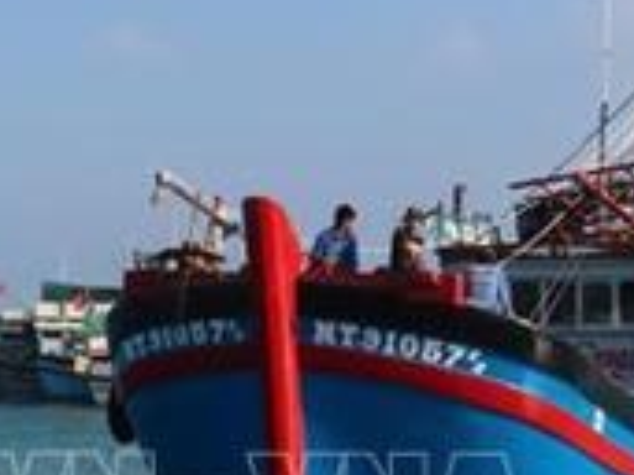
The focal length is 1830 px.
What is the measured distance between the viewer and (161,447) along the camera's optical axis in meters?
22.1

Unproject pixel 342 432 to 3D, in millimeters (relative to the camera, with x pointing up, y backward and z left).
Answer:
(-2209, -20882, -285)

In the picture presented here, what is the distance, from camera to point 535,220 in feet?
94.1

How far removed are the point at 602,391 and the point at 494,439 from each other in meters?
1.79

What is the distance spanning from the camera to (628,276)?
92.7ft

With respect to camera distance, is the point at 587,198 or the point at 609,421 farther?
the point at 587,198

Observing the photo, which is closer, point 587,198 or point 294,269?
point 294,269

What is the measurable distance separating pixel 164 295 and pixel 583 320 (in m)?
9.09

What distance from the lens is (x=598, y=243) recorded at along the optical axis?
2827 cm

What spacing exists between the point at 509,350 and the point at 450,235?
8943 mm

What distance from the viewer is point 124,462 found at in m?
53.8

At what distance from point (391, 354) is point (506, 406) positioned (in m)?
1.46

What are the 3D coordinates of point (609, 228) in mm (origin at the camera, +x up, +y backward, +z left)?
(135, -28284, -4392)

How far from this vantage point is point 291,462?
20.8 meters

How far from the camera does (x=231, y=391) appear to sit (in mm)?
20894

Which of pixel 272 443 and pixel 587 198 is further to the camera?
pixel 587 198

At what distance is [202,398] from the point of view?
21.2 m

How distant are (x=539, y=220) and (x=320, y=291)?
880 cm

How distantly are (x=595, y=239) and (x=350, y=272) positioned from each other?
25.5ft

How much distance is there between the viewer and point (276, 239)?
800 inches

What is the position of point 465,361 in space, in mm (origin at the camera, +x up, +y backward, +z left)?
(-1389, -20698, -1637)
